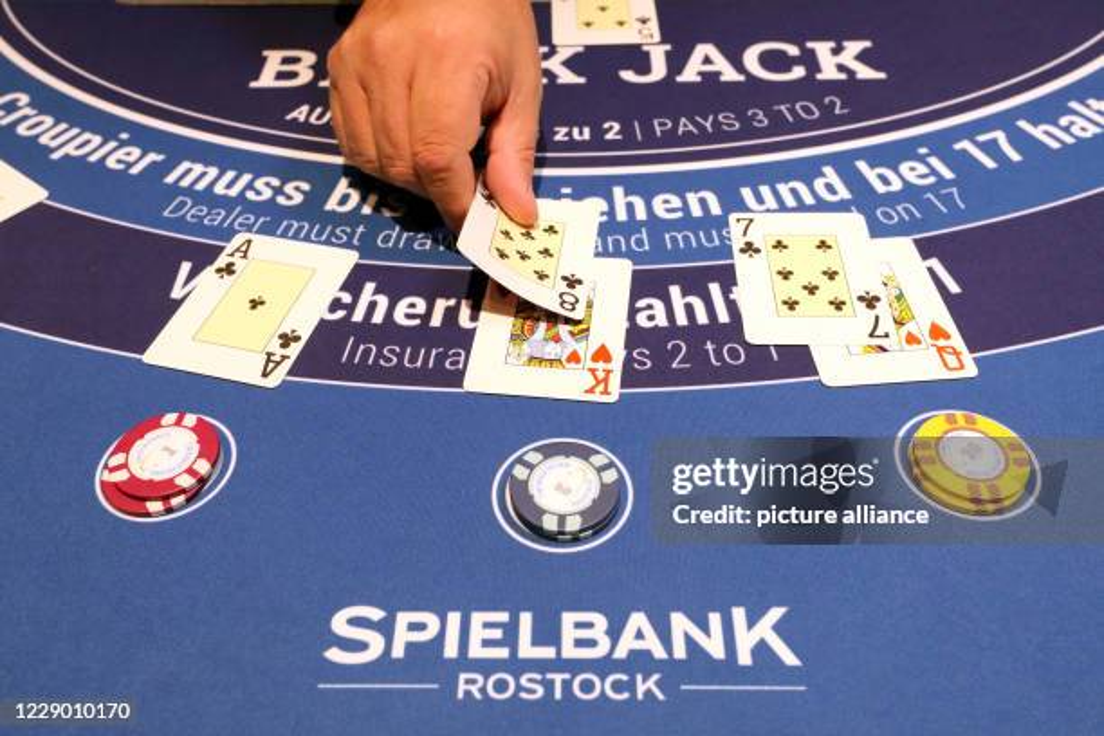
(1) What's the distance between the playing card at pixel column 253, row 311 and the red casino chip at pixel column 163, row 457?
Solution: approx. 7 centimetres
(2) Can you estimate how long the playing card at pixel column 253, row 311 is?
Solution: approx. 8 centimetres
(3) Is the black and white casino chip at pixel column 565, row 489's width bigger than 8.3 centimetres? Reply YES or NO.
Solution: NO
